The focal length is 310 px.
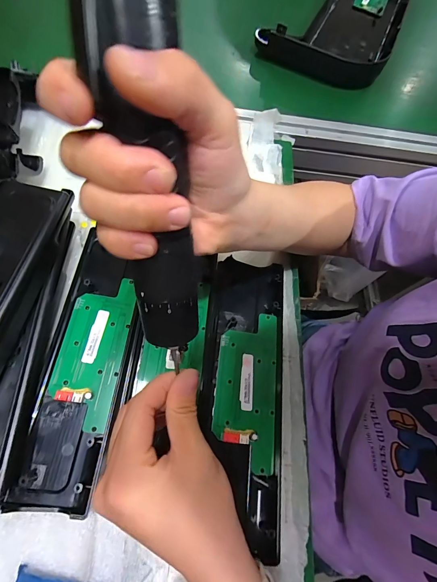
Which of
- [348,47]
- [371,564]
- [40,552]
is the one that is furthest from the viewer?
[348,47]

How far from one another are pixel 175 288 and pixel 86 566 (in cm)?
22.3

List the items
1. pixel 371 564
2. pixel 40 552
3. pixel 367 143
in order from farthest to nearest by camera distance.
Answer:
pixel 367 143
pixel 371 564
pixel 40 552

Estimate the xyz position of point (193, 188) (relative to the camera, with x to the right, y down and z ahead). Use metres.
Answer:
(-0.013, -0.053, 0.158)

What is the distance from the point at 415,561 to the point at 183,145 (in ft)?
0.994

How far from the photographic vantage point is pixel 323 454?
340 mm

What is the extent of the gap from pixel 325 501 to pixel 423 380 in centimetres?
20.6

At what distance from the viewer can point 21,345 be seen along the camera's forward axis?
24.1cm

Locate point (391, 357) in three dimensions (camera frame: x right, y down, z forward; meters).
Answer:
(0.140, 0.054, 0.247)

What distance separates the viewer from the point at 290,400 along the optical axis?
0.954 feet

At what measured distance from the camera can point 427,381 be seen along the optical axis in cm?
22.2

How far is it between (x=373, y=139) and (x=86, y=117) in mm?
463

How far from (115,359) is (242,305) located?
13.3 centimetres

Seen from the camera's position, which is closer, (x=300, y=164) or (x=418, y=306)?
(x=418, y=306)

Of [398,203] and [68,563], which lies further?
[398,203]

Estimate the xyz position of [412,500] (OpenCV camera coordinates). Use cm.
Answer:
(13.7, 14.8, 21.5)

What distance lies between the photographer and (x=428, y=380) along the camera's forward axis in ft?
0.726

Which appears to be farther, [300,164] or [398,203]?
[300,164]

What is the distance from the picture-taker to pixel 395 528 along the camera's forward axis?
226 mm

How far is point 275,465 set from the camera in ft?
0.836

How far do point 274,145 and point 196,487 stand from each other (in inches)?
15.90

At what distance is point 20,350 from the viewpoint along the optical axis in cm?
23.9

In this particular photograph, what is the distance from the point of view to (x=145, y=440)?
171 mm
